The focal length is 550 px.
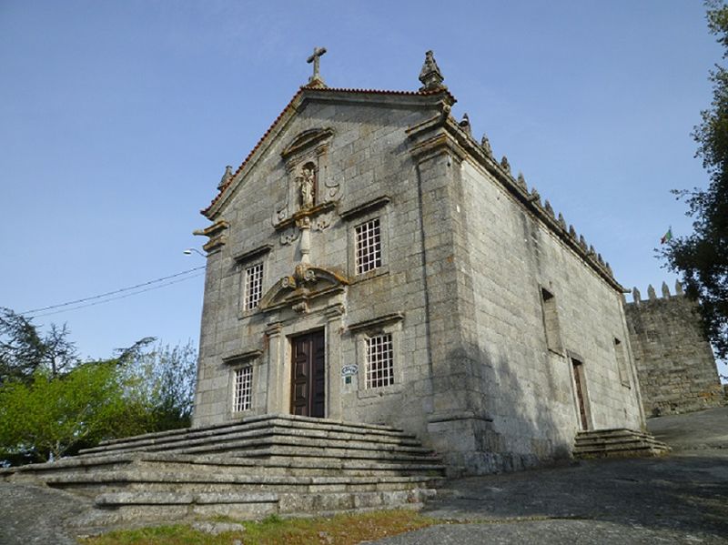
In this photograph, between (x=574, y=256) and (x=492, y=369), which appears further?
(x=574, y=256)

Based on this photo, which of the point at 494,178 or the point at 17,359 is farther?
the point at 17,359

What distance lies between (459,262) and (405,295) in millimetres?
1542

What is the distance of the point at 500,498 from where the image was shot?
804 centimetres

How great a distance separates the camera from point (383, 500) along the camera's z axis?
7.60 meters

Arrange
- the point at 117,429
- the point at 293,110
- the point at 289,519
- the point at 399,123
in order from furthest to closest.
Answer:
the point at 117,429, the point at 293,110, the point at 399,123, the point at 289,519

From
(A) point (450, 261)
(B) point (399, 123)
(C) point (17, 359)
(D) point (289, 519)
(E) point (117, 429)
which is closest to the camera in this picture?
(D) point (289, 519)

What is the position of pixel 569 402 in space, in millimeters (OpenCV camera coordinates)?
(6256, 3967, 16625)

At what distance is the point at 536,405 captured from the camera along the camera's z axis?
14.4 metres

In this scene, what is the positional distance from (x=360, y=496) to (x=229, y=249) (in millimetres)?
12726

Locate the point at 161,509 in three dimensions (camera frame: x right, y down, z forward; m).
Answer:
(-2.05, 2.39, 5.51)

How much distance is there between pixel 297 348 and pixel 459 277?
528 cm

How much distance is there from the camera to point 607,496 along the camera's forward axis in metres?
7.84

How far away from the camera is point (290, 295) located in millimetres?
15453

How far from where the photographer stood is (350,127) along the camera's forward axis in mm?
16375

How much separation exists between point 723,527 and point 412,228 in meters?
9.20

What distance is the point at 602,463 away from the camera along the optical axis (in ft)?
42.1

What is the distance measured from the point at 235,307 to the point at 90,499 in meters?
11.7

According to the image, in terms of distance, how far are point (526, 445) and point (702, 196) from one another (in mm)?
6848

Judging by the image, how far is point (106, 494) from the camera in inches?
211

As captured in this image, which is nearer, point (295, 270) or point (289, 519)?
point (289, 519)

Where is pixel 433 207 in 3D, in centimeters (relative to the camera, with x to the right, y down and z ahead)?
(171, -159, 1342)

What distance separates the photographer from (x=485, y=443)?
11.3 metres
